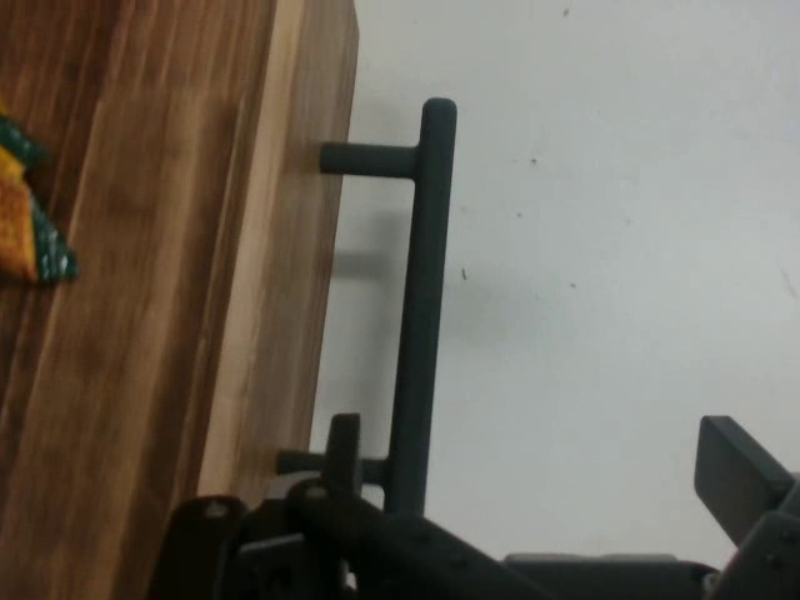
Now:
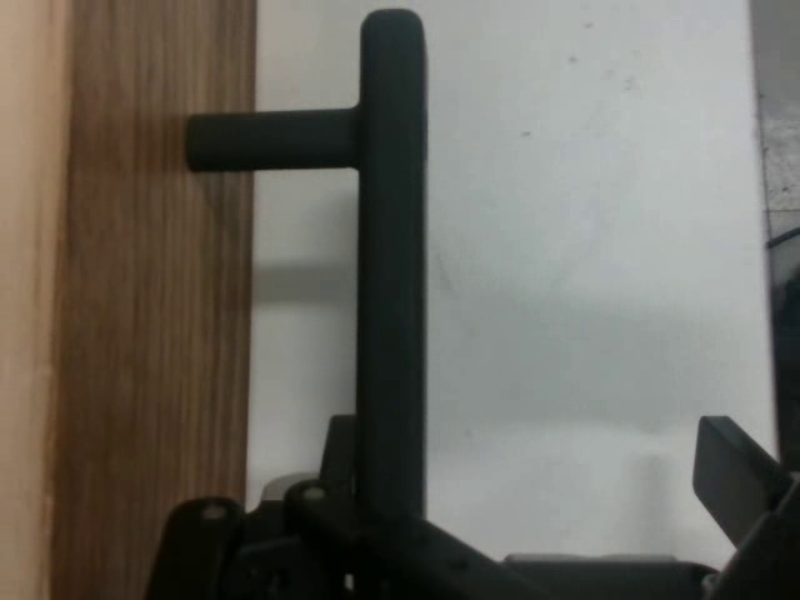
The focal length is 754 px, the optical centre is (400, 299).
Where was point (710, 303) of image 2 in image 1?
out of view
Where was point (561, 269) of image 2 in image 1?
out of view
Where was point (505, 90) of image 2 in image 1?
out of view
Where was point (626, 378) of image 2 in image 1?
out of view
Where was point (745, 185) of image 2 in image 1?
out of view
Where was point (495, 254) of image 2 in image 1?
out of view
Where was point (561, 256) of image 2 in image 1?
out of view
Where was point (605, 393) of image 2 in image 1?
out of view
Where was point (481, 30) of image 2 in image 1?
out of view
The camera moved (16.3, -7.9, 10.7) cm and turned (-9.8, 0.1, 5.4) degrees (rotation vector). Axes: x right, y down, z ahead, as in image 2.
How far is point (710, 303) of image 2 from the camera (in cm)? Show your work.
In image 1: out of view, so can't triangulate
Depth: about 23.2 cm
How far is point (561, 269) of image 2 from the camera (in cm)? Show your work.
In image 1: out of view, so can't triangulate
Depth: about 23.8 cm
